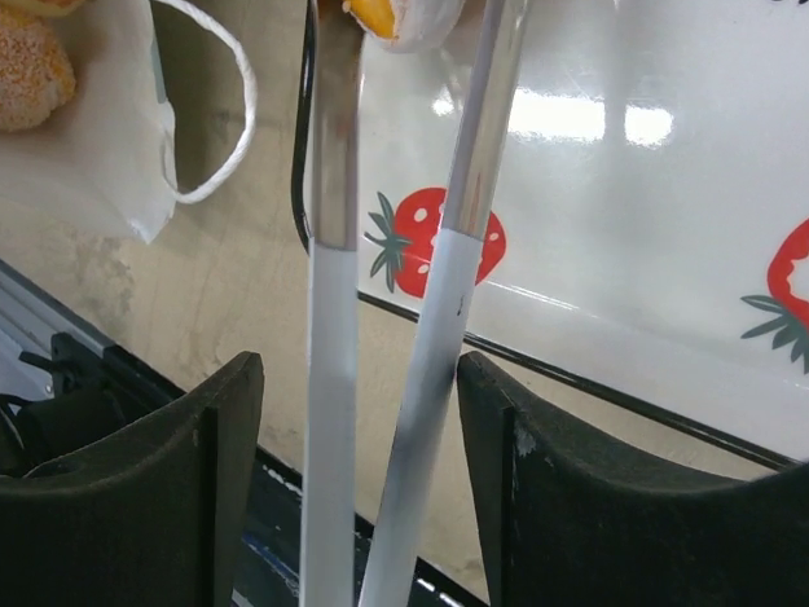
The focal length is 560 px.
### Suppose someone nudged the bun @ x=11, y=70 closer to the gripper. In the camera's view, would it shift left or right?
Options: left | right
right

### A crop window starts centred on the image; to bring it closer to the bun @ x=11, y=70, should it slide left or right?
Options: right | left
left

